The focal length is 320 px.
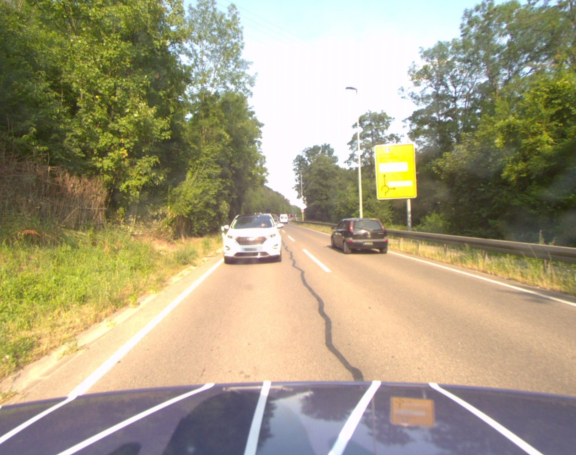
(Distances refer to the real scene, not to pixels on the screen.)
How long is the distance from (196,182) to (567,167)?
1700 centimetres

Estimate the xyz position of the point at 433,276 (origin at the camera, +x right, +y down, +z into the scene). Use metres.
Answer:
(3.78, 1.29, 8.82)

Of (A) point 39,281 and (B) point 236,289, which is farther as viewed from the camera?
(B) point 236,289

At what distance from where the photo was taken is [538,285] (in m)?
7.05

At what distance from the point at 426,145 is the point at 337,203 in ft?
57.5

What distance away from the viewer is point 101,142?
1206 centimetres

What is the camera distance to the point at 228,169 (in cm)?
2903

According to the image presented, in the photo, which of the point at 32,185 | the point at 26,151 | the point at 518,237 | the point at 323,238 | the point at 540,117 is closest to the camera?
the point at 32,185

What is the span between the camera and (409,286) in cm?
752

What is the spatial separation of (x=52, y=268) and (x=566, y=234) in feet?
49.2

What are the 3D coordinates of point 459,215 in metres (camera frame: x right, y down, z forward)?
(8.31, -0.60, 16.41)

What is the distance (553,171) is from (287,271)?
1016cm

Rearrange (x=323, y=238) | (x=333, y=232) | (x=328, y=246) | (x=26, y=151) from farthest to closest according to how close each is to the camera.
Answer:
(x=333, y=232) > (x=323, y=238) > (x=328, y=246) > (x=26, y=151)

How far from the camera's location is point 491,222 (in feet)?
51.0

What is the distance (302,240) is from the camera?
2167 cm

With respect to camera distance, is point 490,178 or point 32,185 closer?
point 32,185

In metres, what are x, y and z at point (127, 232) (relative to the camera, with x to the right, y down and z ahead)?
(-7.16, 0.23, 13.90)

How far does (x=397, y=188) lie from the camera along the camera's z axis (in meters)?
20.6

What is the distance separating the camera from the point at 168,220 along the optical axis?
50.3 feet

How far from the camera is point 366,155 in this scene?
4418cm

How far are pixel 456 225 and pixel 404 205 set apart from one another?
77.7ft

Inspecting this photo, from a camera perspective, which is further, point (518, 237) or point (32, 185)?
point (518, 237)

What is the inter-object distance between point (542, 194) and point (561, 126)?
2.33 m
